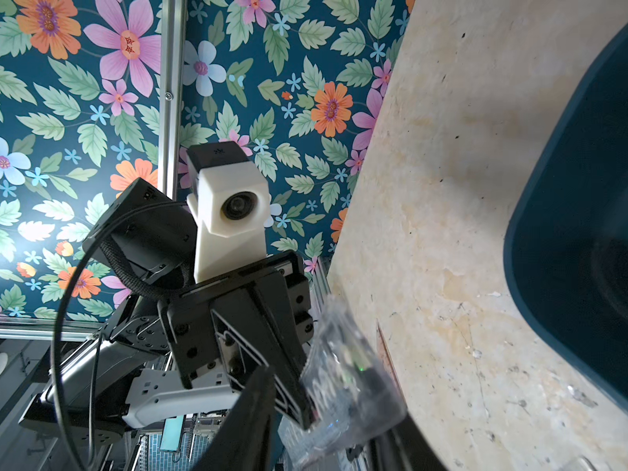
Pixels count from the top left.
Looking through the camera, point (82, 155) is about 20.9 inches away.
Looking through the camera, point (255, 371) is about 3.5 inches away.
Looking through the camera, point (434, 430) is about 11.0 inches away.
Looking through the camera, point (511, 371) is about 8.5 inches away.
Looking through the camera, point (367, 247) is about 18.3 inches away.
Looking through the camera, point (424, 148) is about 13.9 inches away.
